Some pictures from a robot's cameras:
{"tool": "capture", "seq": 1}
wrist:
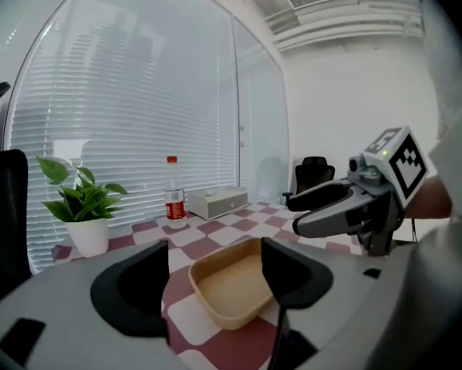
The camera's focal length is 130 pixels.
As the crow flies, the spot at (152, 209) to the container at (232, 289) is 16.5 in.
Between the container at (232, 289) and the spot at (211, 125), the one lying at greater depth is the spot at (211, 125).
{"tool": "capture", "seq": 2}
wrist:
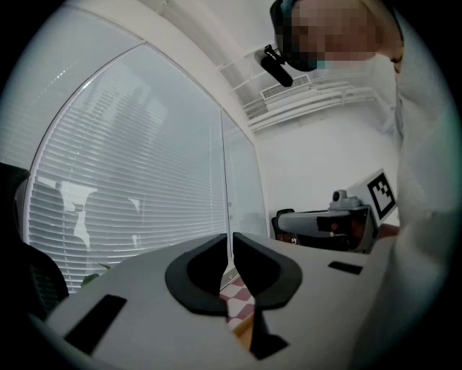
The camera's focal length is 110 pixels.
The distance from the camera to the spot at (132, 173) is 14.0 in.
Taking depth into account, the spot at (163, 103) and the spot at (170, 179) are 18.4 in apart.
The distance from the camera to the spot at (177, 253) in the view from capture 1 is 9.9 in.
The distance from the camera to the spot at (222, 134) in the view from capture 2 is 40.4 in.
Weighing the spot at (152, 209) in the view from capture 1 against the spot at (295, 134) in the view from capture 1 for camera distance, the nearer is the spot at (152, 209) in the view from capture 1.
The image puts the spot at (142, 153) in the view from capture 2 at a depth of 15.8 in.
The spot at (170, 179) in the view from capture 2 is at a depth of 19.9 in.
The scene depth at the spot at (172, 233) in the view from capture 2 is 18.0 in.
